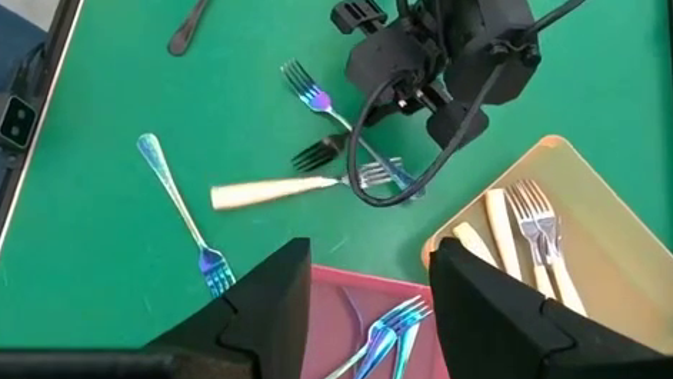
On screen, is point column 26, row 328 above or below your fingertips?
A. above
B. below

B. below

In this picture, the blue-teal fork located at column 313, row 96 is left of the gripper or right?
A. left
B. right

A. left

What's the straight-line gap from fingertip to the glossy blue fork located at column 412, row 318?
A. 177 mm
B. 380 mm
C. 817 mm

B. 380 mm

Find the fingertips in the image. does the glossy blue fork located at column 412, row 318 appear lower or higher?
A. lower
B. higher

A. lower

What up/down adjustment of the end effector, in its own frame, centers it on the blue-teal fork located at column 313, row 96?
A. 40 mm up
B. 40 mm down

B. 40 mm down

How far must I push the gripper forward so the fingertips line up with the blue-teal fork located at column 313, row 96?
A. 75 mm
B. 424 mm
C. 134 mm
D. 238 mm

B. 424 mm

